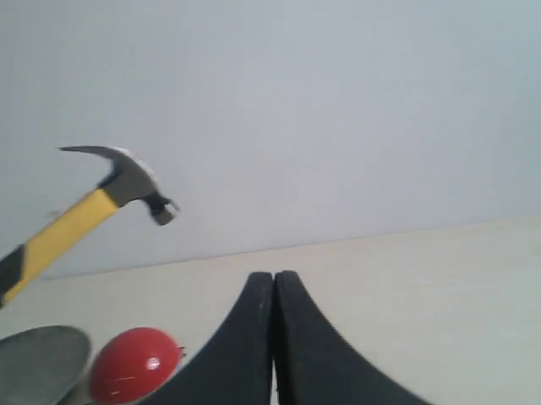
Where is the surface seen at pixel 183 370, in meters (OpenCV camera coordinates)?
(-0.015, 0.032, 0.071)

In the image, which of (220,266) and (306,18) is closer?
(306,18)

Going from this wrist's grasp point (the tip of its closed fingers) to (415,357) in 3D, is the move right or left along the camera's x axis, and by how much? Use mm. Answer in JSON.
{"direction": "right", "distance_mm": 144}

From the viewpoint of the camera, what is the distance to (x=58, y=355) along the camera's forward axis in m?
0.522

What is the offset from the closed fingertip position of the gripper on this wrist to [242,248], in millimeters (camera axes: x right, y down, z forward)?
(-45, 67, 542)

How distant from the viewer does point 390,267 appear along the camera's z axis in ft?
1.877

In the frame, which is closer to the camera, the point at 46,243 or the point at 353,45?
the point at 46,243

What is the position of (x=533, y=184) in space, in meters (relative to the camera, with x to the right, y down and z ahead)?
(0.373, -0.002, 0.593)

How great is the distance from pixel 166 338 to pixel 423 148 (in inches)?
15.92

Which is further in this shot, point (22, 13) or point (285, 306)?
point (22, 13)

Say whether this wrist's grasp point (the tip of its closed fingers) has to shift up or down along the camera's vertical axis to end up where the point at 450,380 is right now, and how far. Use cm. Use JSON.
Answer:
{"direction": "down", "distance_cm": 14.6}

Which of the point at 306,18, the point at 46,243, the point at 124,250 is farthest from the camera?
the point at 124,250

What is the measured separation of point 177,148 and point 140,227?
0.150 meters

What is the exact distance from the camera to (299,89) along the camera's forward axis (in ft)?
1.787

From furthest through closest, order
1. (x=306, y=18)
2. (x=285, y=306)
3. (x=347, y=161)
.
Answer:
(x=347, y=161)
(x=306, y=18)
(x=285, y=306)

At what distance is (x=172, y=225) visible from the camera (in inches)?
25.46

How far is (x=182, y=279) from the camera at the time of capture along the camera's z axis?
0.641 metres

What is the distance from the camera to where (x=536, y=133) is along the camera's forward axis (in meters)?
0.558

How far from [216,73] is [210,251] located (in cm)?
28.1

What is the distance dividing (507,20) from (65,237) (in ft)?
1.727

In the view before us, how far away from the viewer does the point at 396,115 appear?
1.820 feet

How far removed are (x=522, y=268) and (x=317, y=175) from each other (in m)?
0.282

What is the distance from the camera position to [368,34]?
512mm

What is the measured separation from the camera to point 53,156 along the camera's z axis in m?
0.607

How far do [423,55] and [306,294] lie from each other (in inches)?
19.44

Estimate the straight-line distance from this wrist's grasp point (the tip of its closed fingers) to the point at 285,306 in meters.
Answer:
0.026

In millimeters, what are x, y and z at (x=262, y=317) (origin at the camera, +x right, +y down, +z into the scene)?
(-1, 28, 90)
